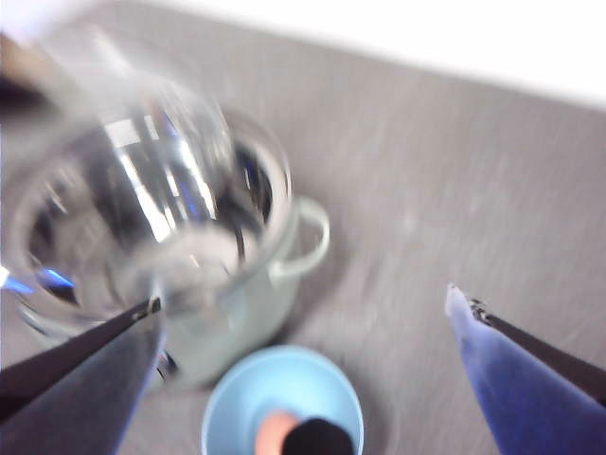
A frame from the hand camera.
How far in the gripper's pointing direction does the brown egg near (275, 428) lie beyond the fingertips (cm)? A rough figure will do.
14
gripper has to go left to reach the brown egg near (275, 428)? Reply YES or NO.
YES.
